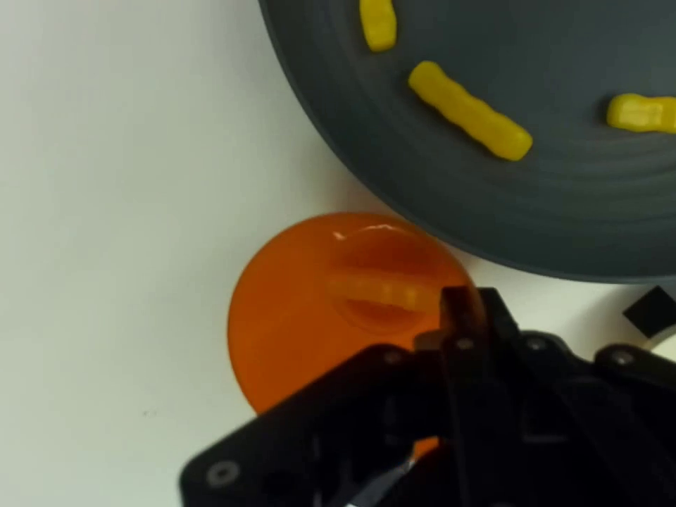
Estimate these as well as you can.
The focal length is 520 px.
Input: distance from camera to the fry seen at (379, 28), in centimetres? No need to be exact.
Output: Depth: 19 centimetres.
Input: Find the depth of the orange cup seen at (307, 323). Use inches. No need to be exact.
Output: The camera is 7 inches from the orange cup seen at (307, 323).
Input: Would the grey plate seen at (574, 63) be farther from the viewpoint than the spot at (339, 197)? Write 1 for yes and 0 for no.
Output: 0
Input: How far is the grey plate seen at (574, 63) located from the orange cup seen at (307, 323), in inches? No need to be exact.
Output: roughly 5 inches
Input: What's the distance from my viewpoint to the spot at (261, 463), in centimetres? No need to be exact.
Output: Maybe 9 centimetres.
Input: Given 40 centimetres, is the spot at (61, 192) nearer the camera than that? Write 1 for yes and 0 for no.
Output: 1
